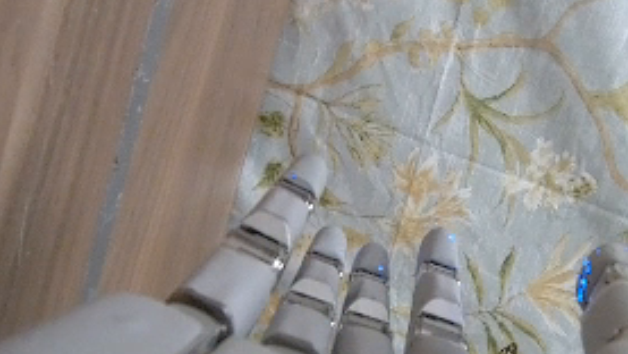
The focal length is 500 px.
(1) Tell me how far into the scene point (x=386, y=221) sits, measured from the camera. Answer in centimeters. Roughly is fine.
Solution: around 55 cm
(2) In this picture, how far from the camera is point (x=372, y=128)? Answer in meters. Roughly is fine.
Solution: around 0.55 m
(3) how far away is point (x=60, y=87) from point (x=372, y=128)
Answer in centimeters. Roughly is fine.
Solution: around 35 cm
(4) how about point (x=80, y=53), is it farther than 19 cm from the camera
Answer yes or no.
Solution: yes
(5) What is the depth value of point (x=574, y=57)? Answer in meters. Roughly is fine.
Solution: around 0.51 m
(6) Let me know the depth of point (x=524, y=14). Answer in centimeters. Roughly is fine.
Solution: around 52 cm
